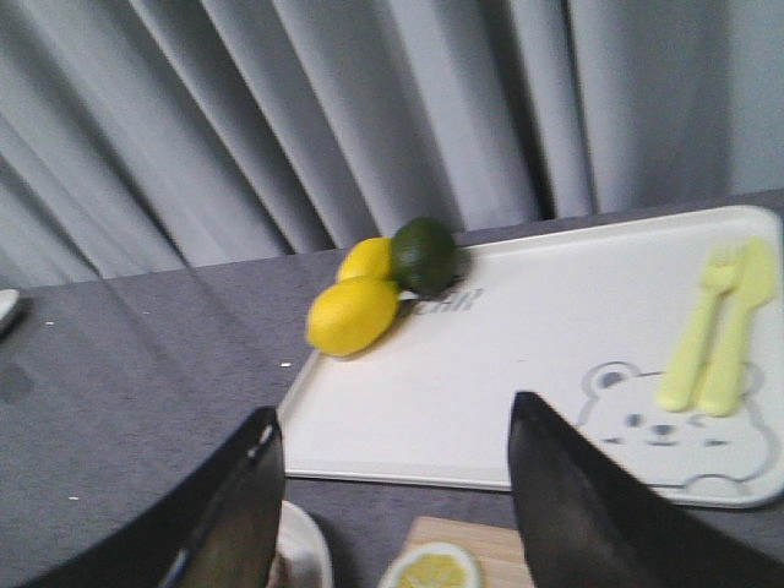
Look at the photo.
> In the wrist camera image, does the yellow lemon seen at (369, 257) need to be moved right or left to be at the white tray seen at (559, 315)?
right
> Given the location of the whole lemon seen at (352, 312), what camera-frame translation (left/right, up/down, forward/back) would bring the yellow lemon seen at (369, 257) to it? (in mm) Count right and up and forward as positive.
-13, -51, -60
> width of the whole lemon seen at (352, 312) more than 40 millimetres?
Yes.
